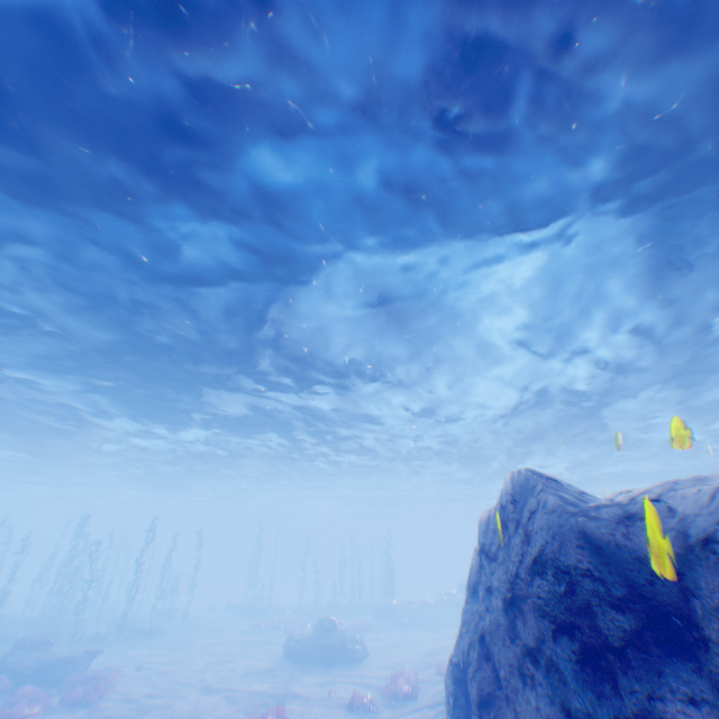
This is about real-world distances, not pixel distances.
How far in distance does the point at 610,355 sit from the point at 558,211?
8511mm

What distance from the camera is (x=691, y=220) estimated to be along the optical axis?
8.58 m

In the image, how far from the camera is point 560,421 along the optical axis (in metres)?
21.1

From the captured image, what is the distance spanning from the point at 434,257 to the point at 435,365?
6397 millimetres

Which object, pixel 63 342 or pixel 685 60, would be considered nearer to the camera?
pixel 685 60

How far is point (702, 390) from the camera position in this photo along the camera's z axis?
16.9 m

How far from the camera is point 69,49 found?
592 centimetres

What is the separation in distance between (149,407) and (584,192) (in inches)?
869

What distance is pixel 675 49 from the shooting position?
18.8 feet

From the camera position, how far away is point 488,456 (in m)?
28.7

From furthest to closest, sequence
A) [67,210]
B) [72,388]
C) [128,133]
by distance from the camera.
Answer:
[72,388], [67,210], [128,133]

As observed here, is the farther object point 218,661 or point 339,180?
point 218,661

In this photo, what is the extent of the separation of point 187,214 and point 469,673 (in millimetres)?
11577

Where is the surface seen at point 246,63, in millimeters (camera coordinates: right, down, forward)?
(-1893, -4963, 6027)

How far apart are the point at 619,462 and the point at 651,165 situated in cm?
2938

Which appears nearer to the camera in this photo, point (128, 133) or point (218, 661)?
point (128, 133)

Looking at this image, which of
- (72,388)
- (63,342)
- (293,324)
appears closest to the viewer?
(293,324)

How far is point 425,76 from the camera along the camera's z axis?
614 centimetres

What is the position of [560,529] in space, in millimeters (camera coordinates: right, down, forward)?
(2730, 2317, 4895)

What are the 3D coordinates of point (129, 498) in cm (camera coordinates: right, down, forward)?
(-3607, 2178, 5644)

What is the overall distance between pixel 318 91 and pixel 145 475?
43603 mm

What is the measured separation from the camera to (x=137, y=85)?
20.9 ft

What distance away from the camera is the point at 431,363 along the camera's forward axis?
49.7ft
